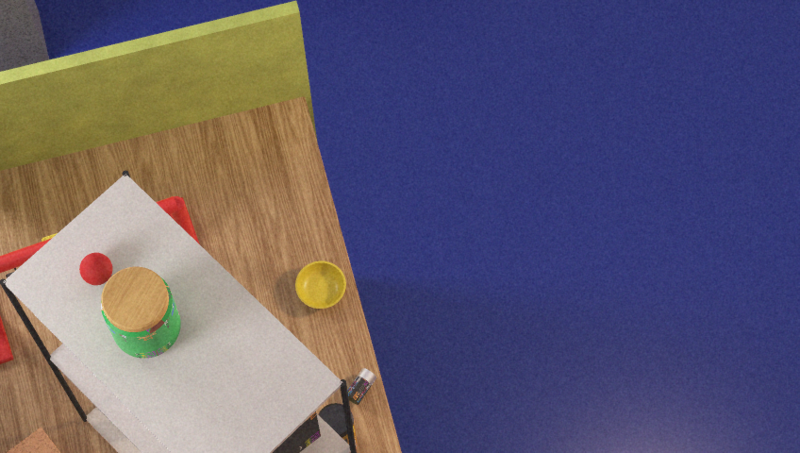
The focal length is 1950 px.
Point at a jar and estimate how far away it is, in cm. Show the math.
Pixel: (141, 312)
Endpoints: (109, 327), (173, 297)
Size in pixels = sqrt((173 - 109)^2 + (327 - 297)^2) = 71 px
Real size: about 8.1 cm
Depth = focal length * real size / size in pixels = 1950 * 8.1 / 71 = 222.5 cm
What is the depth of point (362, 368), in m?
2.938
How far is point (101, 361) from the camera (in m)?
2.336
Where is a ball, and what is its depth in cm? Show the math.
Pixel: (95, 268)
Endpoints: (79, 268), (112, 268)
Size in pixels = 112 - 79 = 33 px
Real size: about 3.9 cm
Depth = focal length * real size / size in pixels = 1950 * 3.9 / 33 = 230.5 cm
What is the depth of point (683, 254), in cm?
396.2
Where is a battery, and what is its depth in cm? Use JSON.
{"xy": [360, 385], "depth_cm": 292.1}
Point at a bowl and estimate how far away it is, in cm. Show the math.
Pixel: (321, 284)
Endpoints: (295, 285), (345, 285)
Size in pixels = 345 - 295 = 50 px
Real size: about 7.7 cm
Depth = focal length * real size / size in pixels = 1950 * 7.7 / 50 = 300.3 cm
